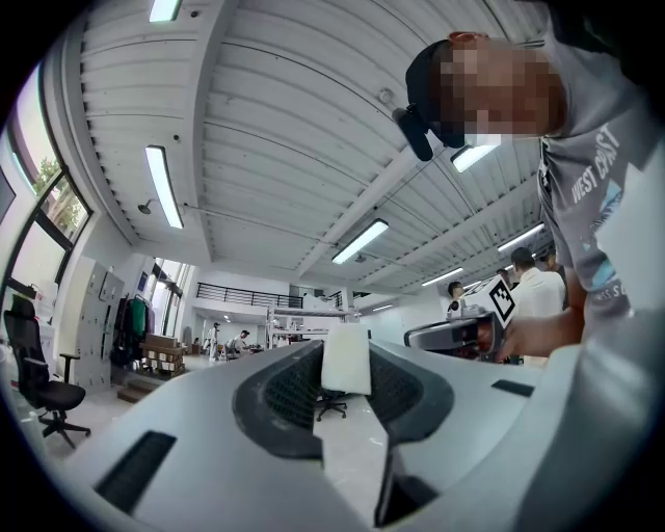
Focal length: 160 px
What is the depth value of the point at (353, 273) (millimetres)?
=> The camera is 4208 millimetres from the point at (353, 273).
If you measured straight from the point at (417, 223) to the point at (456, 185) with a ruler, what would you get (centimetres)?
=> Approximately 88.8 centimetres.
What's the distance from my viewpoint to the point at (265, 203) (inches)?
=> 74.9 inches.
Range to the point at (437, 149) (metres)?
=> Maybe 1.286 metres.
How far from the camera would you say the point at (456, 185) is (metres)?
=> That's 1.703 metres.
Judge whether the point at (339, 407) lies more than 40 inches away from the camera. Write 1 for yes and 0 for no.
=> 1
